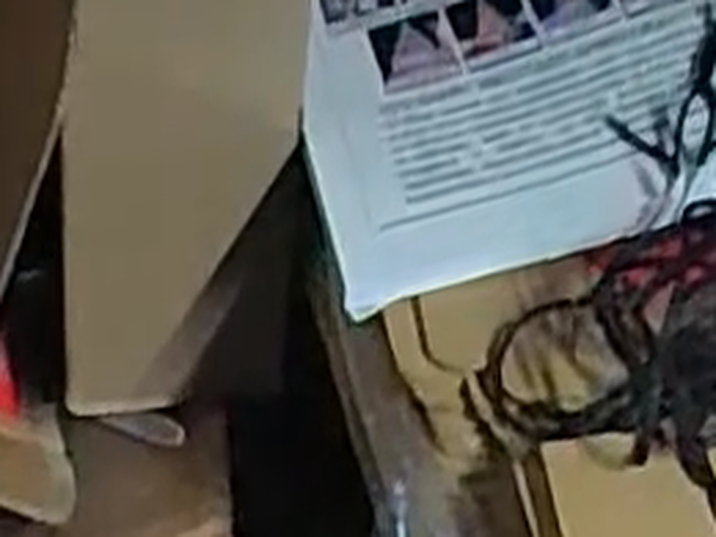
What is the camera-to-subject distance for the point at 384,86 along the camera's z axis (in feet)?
1.672

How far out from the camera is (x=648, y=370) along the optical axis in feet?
1.368

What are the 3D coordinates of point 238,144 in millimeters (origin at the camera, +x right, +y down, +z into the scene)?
(-49, -51, 687)

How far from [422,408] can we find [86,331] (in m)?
0.414

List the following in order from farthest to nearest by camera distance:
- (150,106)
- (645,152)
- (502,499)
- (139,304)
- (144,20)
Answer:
(139,304) → (150,106) → (144,20) → (645,152) → (502,499)

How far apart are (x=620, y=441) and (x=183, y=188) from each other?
352 mm

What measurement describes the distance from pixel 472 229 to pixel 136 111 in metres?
0.225

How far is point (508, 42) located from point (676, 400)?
150 millimetres

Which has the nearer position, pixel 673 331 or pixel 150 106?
pixel 673 331

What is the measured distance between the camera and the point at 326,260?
1.584 feet

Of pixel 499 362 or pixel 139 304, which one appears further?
pixel 139 304

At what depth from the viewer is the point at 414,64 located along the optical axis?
0.518 meters

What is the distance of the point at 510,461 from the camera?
16.41 inches

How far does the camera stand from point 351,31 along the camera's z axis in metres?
0.517

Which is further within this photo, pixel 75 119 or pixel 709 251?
pixel 75 119

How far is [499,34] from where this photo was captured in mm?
516

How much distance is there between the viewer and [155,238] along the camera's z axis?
2.484 feet

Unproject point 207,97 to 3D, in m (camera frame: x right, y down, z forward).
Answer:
(-0.057, -0.065, 0.645)

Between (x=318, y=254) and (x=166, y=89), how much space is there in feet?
0.516

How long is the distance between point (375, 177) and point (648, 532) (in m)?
0.145

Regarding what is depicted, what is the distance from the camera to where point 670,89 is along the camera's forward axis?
0.472 meters

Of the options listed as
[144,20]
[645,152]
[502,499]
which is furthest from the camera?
[144,20]

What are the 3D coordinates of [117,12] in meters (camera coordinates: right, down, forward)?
(-0.080, -0.085, 0.561)
